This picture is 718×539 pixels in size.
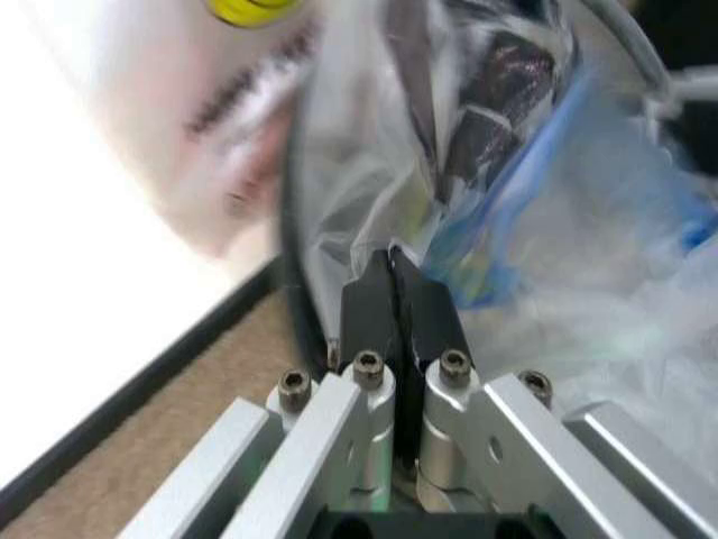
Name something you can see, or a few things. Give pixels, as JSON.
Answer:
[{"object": "garbage bag", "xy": [539, 226]}]

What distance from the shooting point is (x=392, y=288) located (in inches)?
4.76
